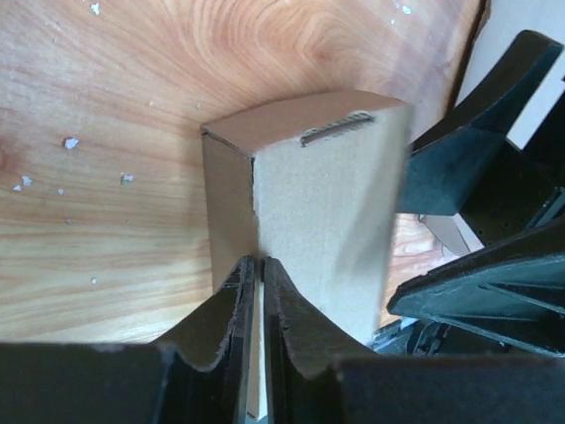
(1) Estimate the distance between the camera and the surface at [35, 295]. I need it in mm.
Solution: 115
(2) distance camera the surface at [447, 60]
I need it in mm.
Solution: 277
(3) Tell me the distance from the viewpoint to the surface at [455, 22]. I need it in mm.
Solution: 266
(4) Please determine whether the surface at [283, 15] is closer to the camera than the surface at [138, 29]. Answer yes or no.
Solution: no
